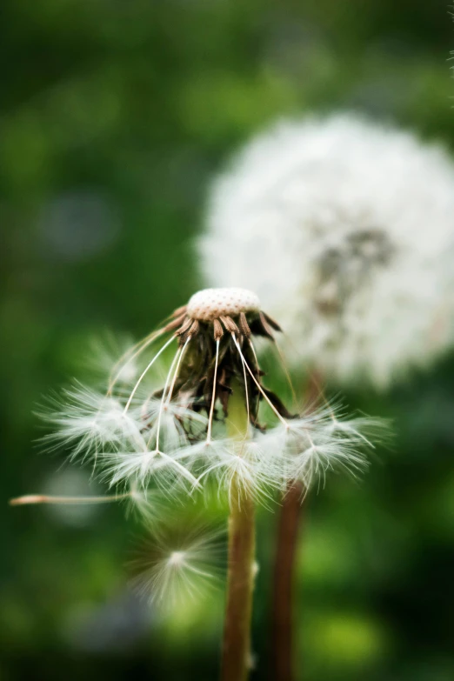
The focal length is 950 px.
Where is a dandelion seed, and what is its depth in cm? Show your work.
Location: (178, 564)
Opposite edges: (135, 588), (222, 540)
Size in pixels = sqrt((222 - 135)^2 + (588 - 540)^2) = 99 px
Physical size: about 1.0 cm
Depth = focal length * physical size / size in pixels = 950 * 1.0 / 99 = 9.6 cm
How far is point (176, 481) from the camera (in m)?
0.085
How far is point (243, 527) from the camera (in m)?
0.087
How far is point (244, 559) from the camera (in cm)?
8.7
